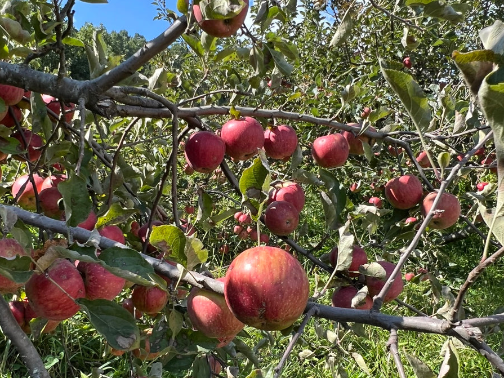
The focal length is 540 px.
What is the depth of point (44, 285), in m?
0.512
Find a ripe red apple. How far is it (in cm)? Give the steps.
Pixel: (267, 288)
Edge pixels: (233, 259), (298, 316)
Size in the image = √((298 − 233)² + (316 − 259)²) = 86 px
Actual size ≈ 7.8 cm
Distance = focal length × actual size / size in the image = 540 × 7.8 / 86 = 49.0 cm
